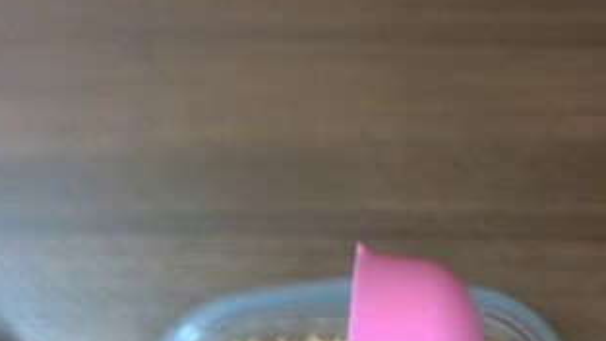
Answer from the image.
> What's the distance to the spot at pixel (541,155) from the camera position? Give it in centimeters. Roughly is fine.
33 centimeters
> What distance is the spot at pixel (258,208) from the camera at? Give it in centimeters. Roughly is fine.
35 centimeters
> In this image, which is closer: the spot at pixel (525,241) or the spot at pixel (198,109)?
the spot at pixel (525,241)
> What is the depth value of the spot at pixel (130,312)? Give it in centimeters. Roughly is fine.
33 centimeters
